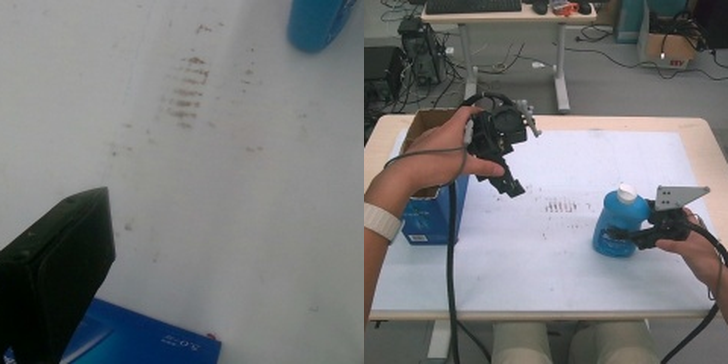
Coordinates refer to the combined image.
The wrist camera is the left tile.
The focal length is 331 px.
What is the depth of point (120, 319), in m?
0.30
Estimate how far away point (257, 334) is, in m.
0.31
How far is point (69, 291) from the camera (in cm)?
7.2
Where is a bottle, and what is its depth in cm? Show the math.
Location: (319, 23)
Edge pixels: (288, 26), (343, 26)
Apparent span = 343 - 288 = 55 px
Real span: about 4.8 cm
Depth = focal length * real span / apparent span = 331 * 4.8 / 55 = 28.9 cm
